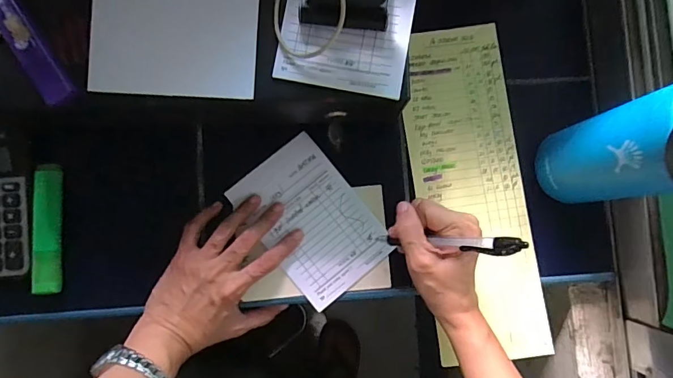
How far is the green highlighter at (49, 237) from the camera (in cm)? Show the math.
Endpoints: (47, 164), (46, 295)
True span ≈ 12.0 cm
Span in the image = √((47 - 46)² + (295 - 164)²) = 131 px
Focal length ≈ 430 px
Distance from the camera = focal length · true span / span in the image = 430 · 12.0 / 131 = 39.4 cm
